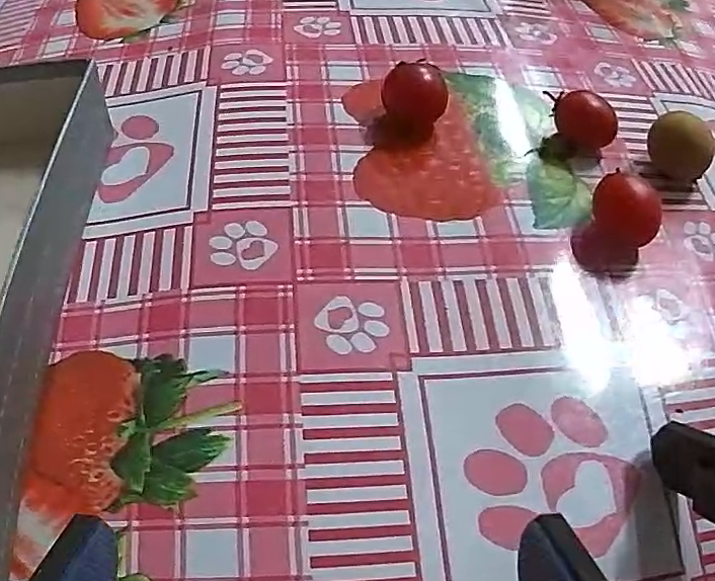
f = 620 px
point-to-point distance the surface at x=335, y=168–the surface at x=470, y=486: 10.9 centimeters
point-to-point distance the surface at x=645, y=282–the surface at x=163, y=71: 19.2 centimeters
farther from lens, the surface at x=163, y=71 or the surface at x=653, y=560: the surface at x=163, y=71
the surface at x=546, y=200 depth value: 19.8 centimeters
the surface at x=645, y=282 distance to camera: 18.1 centimeters
d_depth(the surface at x=335, y=168, the surface at x=470, y=486): 5.6 centimeters
the surface at x=640, y=572 range from camera: 13.1 centimeters
